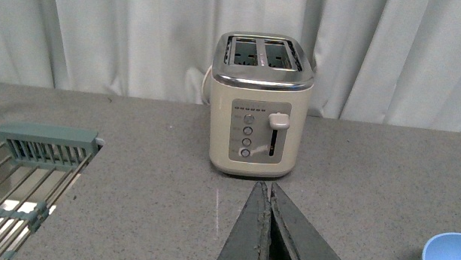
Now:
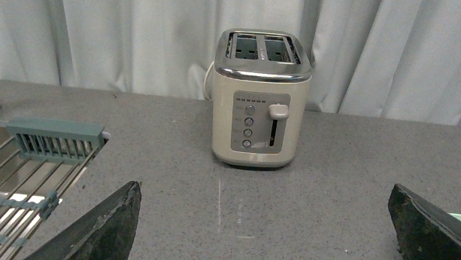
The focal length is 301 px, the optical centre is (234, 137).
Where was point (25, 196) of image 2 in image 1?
[17, 202]
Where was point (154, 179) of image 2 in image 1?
[149, 189]
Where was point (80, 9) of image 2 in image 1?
[74, 10]
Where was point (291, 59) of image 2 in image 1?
[292, 65]
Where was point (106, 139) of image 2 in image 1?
[100, 146]
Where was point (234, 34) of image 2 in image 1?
[233, 37]
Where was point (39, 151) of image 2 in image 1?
[31, 157]
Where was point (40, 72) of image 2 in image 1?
[33, 74]
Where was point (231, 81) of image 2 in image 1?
[229, 89]
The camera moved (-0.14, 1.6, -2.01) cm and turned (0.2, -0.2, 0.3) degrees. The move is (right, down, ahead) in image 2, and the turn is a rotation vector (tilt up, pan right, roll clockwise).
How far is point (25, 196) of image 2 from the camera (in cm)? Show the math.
Match in image 1: (17, 202)
Lens distortion: small
Without the rotation = (17, 202) rotated by (-0.2, 0.2, -0.3) degrees = (19, 204)
Shift in y = 204 - 196 = 8 px, too small to triangulate
Depth by eye ≈ 53.5 cm
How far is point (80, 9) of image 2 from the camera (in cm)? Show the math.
Match in image 1: (74, 10)
Lens distortion: small
Without the rotation = (74, 10) rotated by (-0.2, 0.2, -0.3) degrees = (75, 12)
Shift in x = 75 - 80 = -5 px, too small to triangulate
Depth by eye ≈ 65.5 cm
